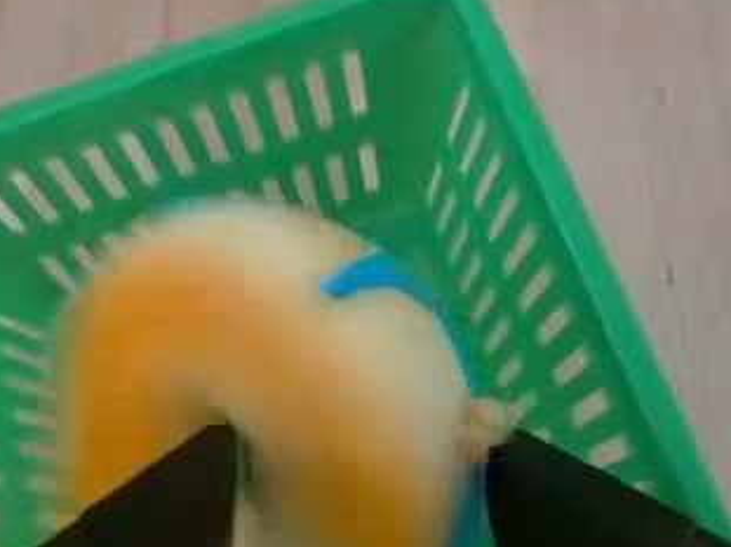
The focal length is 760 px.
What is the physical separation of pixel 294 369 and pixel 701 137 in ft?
0.426

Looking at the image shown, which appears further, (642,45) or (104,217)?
(642,45)

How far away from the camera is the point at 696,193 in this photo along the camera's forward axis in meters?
0.180

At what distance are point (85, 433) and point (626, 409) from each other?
0.080m

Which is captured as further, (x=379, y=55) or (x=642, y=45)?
(x=642, y=45)

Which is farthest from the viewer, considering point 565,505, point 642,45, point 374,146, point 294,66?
point 642,45

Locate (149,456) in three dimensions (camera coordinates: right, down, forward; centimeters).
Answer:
(-3.2, 2.7, 10.7)

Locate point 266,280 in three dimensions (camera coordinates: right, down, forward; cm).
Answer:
(-1.3, 0.1, 10.0)

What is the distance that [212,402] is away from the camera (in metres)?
0.102

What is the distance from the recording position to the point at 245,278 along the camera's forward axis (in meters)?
0.101

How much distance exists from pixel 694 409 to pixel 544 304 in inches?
2.26

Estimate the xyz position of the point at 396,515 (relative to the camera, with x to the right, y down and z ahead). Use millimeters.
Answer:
(4, 31, 95)

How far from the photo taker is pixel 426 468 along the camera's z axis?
0.095 metres

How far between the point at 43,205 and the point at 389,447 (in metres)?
0.088

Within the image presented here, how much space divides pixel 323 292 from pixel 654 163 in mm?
113

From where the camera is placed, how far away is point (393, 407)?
0.311 ft

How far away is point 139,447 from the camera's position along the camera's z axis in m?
0.107

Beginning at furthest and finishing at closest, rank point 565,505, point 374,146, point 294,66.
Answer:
1. point 374,146
2. point 294,66
3. point 565,505

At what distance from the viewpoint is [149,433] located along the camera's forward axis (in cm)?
10.6

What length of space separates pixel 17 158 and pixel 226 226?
51 millimetres

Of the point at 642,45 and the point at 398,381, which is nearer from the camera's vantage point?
the point at 398,381

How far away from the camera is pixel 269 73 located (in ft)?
0.446

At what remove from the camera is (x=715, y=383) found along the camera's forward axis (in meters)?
0.164
